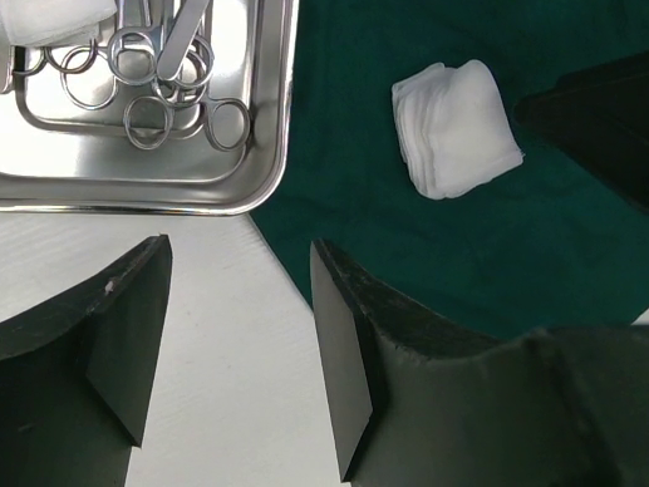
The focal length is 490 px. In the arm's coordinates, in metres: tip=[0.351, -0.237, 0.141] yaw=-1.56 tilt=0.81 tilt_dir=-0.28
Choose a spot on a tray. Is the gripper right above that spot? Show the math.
Tray: at (19, 163)
Going straight down, the gripper lands at: (195, 207)
Gap right in the picture: about -0.081 m
Gap up in the picture: about 0.020 m
Picture right, in the arm's axes = (cos(yaw), sin(yaw)) = (cos(-1.56), sin(-1.56)) = (0.011, -1.000)
Picture up, in the arm's axes = (-sin(yaw), cos(yaw)) = (1.000, 0.011)
Move = gap right * picture right + gap up * picture up = -0.081 * (0.011, -1.000) + 0.020 * (1.000, 0.011) = (0.019, 0.081) m
Goal = tip + move = (0.351, -0.237) + (0.019, 0.081) = (0.370, -0.156) m
Length of the move = sqrt(0.019^2 + 0.081^2) = 0.083 m
Lined up (within 0.02 m)? 0.083 >= 0.02, so no
